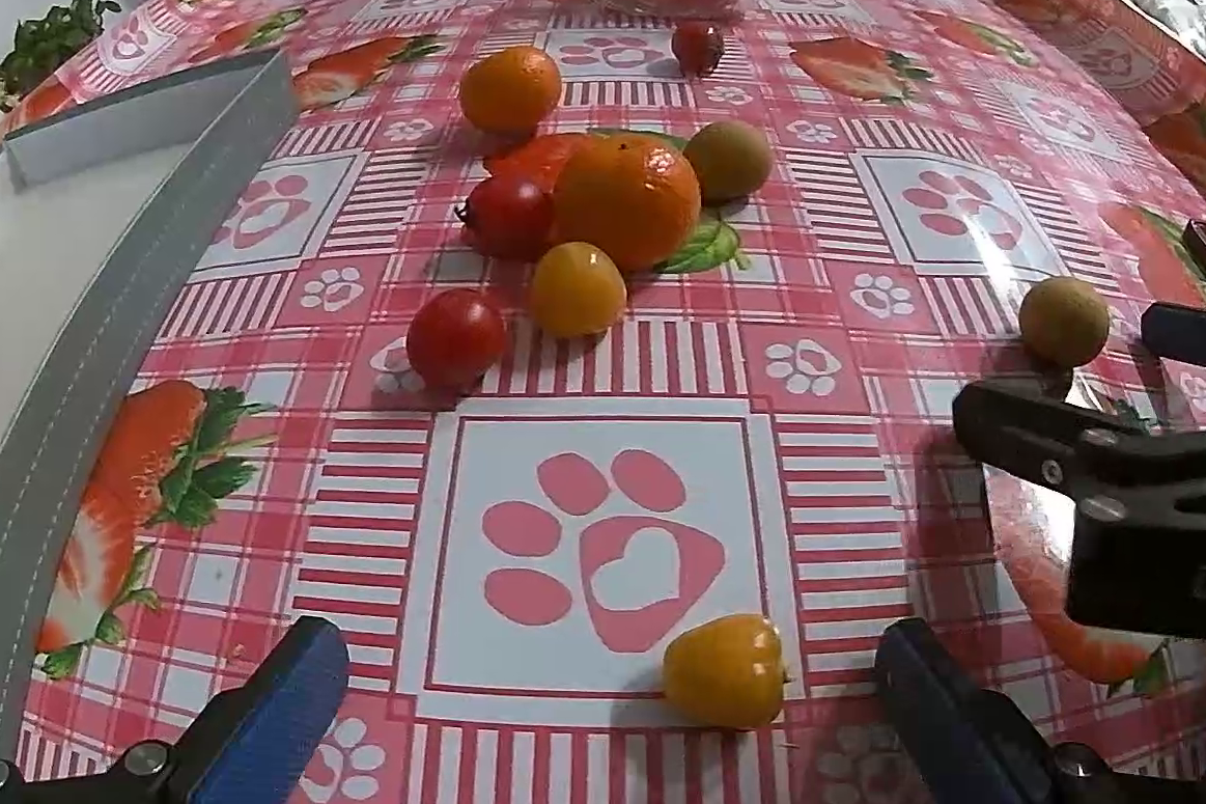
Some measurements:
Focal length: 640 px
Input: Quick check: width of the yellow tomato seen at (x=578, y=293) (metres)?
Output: 0.023 metres
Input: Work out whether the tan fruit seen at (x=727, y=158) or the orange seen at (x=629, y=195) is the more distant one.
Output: the tan fruit
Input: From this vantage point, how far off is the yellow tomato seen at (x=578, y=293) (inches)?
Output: 5.7 inches
